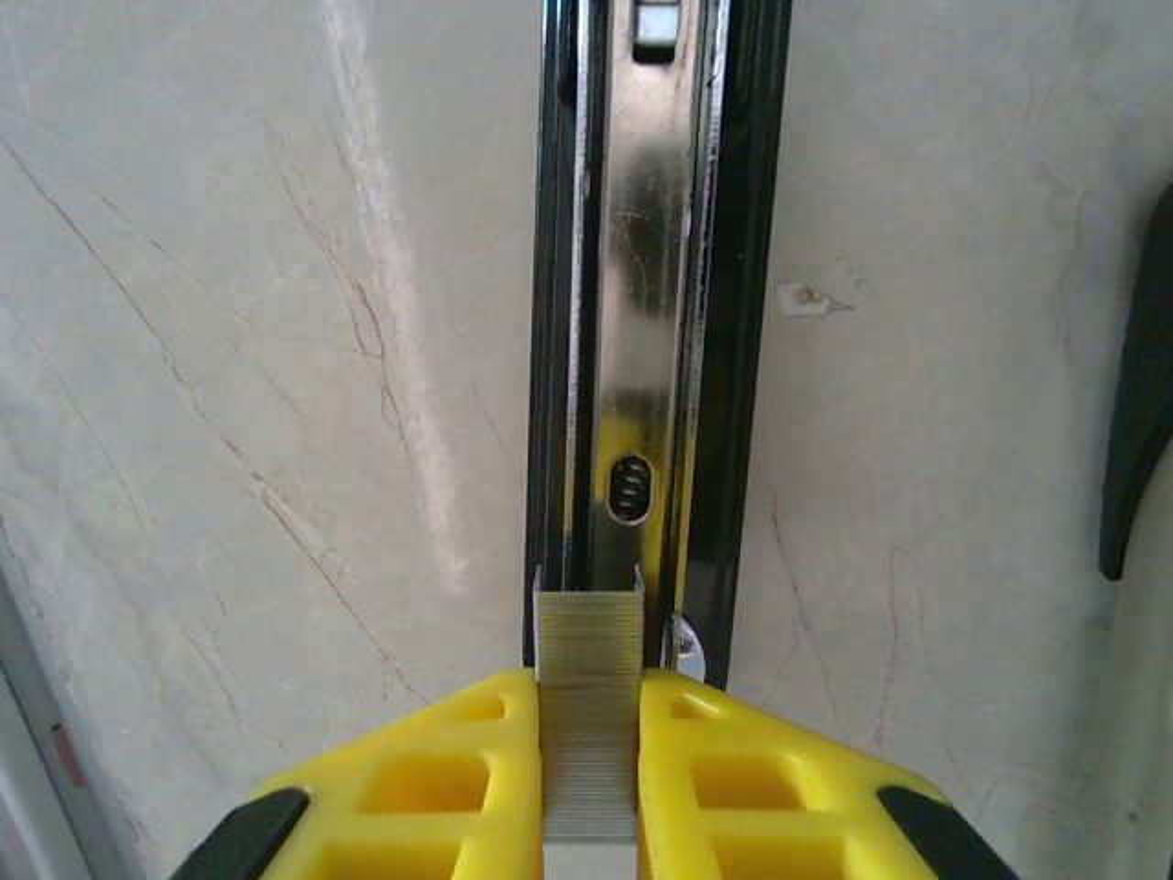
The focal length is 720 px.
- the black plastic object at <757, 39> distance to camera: 0.10 m.
